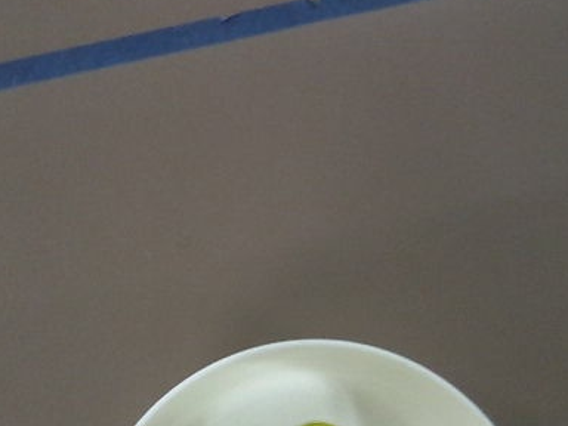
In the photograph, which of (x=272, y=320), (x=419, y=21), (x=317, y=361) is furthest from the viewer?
(x=419, y=21)

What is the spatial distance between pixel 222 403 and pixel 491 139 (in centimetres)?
12.9

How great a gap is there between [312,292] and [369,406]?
4.2 centimetres

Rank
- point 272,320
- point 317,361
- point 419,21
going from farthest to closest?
point 419,21
point 272,320
point 317,361

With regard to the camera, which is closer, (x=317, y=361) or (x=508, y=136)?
(x=317, y=361)

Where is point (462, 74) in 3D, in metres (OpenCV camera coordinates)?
(0.063, -0.049, 0.247)

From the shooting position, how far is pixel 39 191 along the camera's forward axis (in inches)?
9.25

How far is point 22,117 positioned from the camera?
0.239 meters

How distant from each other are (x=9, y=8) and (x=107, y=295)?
0.107 meters

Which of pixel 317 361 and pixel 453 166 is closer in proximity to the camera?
pixel 317 361

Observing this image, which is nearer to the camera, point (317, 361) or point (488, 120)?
point (317, 361)

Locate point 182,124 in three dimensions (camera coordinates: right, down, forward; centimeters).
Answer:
(-3.5, -3.0, 24.1)

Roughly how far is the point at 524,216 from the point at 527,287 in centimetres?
2.5

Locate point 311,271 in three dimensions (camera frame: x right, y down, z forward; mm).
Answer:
(9, 20, 233)

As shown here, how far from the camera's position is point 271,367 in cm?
20.6

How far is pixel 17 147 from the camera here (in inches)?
9.34

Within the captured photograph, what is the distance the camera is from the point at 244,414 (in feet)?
0.694

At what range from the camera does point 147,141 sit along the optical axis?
0.785ft

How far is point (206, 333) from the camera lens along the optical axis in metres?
0.228

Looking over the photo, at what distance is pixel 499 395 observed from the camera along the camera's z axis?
0.227 m

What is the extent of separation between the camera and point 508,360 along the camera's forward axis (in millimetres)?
229

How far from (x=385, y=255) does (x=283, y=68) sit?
0.245ft

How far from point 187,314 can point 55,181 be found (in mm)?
64
